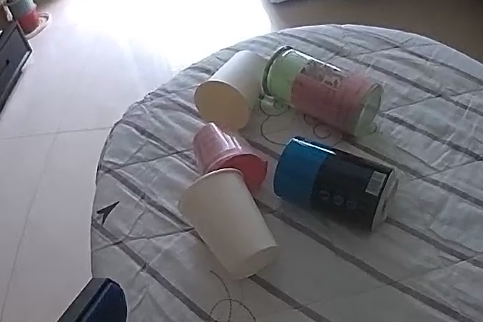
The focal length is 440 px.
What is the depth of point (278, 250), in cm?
42.5
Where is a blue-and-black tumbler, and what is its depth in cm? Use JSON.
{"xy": [334, 182], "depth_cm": 40.8}
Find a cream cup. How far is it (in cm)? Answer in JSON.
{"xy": [229, 93], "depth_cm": 48.4}
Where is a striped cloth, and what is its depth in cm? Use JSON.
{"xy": [386, 313], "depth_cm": 37.7}
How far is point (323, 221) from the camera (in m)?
0.442
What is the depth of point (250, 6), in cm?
198.0
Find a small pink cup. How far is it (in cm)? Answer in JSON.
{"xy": [223, 150], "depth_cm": 43.6}
